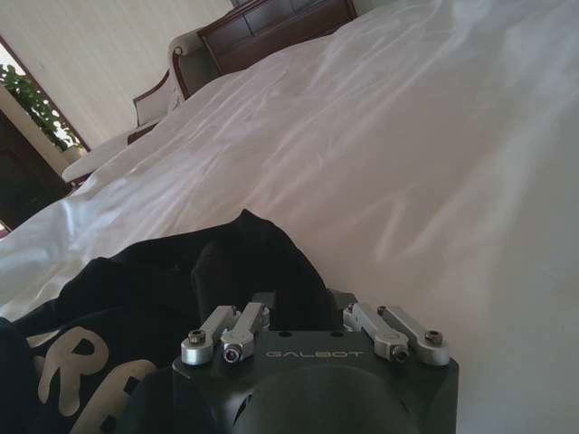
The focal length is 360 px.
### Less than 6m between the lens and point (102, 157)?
yep

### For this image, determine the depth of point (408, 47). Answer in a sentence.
Point (408, 47) appears at a camera distance of 0.58m.

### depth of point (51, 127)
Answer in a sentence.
Point (51, 127) appears at a camera distance of 4.81m.

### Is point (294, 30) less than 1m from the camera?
nope

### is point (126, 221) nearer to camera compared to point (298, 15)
yep

